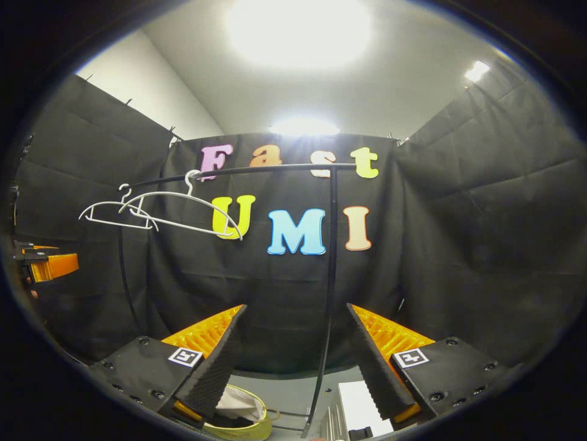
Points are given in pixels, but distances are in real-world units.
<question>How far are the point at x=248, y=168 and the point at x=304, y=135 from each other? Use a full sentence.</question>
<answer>The distance separating the point at x=248, y=168 and the point at x=304, y=135 is roughly 40 inches.</answer>
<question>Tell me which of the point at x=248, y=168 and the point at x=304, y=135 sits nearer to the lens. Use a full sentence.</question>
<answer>Weighing the point at x=248, y=168 against the point at x=304, y=135 for camera distance, the nearer is the point at x=248, y=168.</answer>
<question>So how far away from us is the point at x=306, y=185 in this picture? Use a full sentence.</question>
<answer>Seen from the camera, the point at x=306, y=185 lies at a depth of 47 inches.</answer>
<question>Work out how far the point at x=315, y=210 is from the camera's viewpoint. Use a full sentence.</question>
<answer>The camera's distance to the point at x=315, y=210 comes out to 45 inches.</answer>
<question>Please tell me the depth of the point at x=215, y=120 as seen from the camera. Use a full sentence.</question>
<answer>Seen from the camera, the point at x=215, y=120 lies at a depth of 94 inches.</answer>
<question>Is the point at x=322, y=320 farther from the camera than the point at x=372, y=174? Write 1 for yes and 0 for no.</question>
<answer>0</answer>
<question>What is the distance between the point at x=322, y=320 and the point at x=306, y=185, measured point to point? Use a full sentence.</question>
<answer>In the real scene, the point at x=322, y=320 and the point at x=306, y=185 are separated by 36 inches, point to point.</answer>
